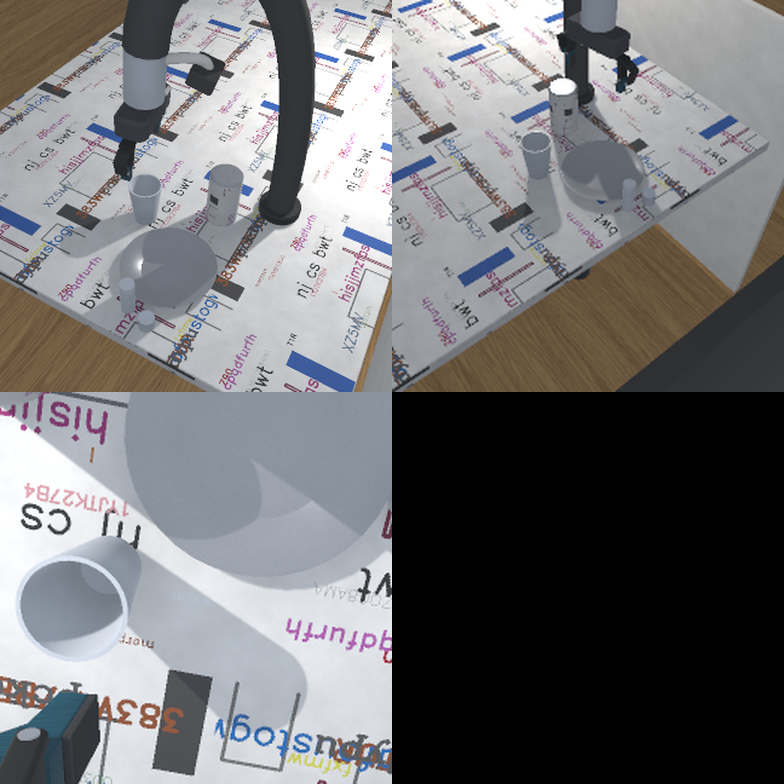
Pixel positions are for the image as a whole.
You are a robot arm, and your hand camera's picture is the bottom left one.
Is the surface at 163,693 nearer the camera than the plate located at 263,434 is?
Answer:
Nope
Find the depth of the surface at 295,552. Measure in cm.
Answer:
Its depth is about 42.4 centimetres.
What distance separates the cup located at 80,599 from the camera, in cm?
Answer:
The depth is 43.8 centimetres.
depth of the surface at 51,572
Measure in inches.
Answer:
The surface at 51,572 sits about 15.8 inches away.
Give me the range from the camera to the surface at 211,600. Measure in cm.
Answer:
Depth: 45.6 centimetres.
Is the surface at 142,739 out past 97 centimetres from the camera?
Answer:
Nope
